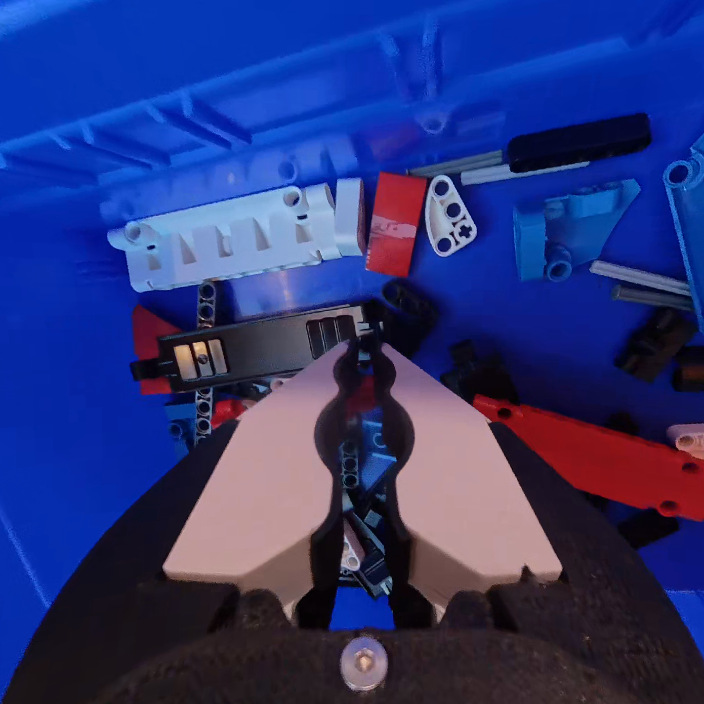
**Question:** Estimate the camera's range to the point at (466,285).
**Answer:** 15 centimetres.

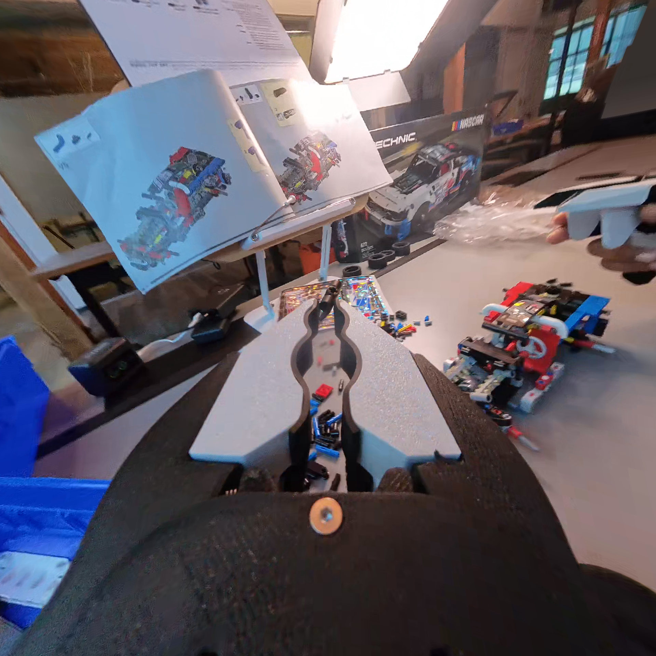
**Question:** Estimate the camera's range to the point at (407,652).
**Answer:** 4 centimetres.

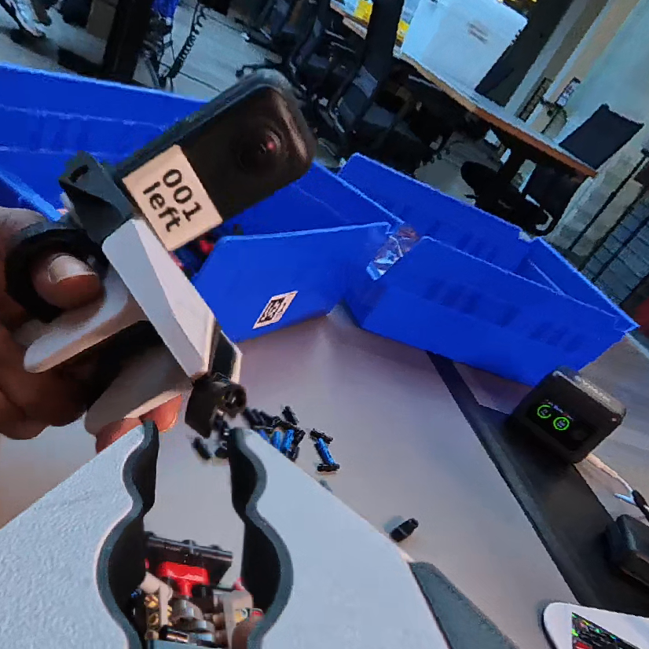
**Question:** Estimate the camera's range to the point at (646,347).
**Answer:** 495 centimetres.

